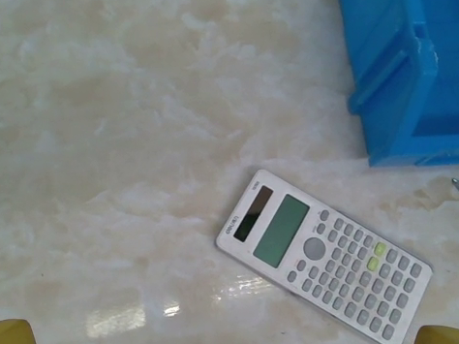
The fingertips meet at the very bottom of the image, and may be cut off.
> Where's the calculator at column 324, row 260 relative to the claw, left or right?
Right.
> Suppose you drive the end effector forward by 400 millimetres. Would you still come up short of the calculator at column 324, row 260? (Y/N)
N.
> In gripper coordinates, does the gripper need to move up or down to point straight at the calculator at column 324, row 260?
Down.
